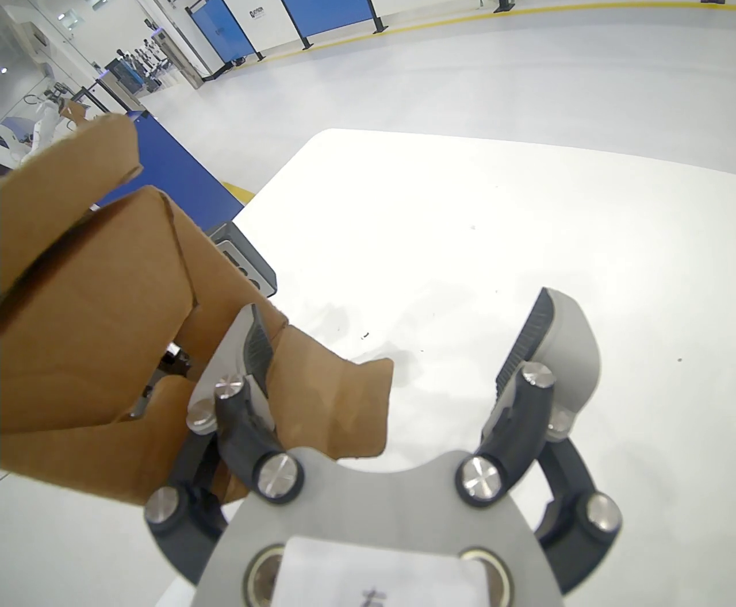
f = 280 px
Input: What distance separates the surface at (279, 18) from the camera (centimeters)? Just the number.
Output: 338.8
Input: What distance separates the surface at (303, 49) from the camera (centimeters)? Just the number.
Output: 356.0
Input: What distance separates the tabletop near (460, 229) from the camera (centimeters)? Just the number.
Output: 38.9
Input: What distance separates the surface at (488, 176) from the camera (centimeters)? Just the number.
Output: 42.0
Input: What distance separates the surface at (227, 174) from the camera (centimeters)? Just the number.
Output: 233.3
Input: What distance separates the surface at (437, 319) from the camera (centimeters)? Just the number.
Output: 33.1
